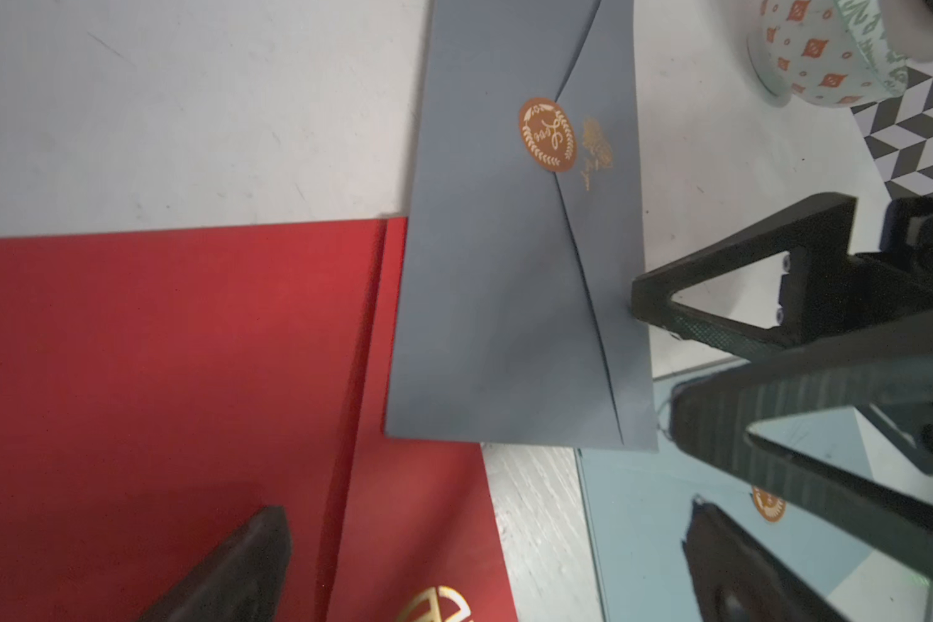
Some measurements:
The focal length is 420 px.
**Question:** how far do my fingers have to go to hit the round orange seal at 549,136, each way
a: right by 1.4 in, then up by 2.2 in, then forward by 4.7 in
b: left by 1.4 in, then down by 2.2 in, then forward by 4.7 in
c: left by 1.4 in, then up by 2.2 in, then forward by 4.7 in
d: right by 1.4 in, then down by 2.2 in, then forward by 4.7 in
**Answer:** a

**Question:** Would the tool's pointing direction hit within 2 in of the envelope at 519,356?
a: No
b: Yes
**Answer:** b

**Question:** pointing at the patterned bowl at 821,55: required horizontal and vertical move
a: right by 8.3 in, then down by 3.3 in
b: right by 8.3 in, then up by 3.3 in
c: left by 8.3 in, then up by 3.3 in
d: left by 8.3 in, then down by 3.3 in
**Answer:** b

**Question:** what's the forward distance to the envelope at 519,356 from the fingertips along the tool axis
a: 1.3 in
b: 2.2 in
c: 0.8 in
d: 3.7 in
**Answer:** b

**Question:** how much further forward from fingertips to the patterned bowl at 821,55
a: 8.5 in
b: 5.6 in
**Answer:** a

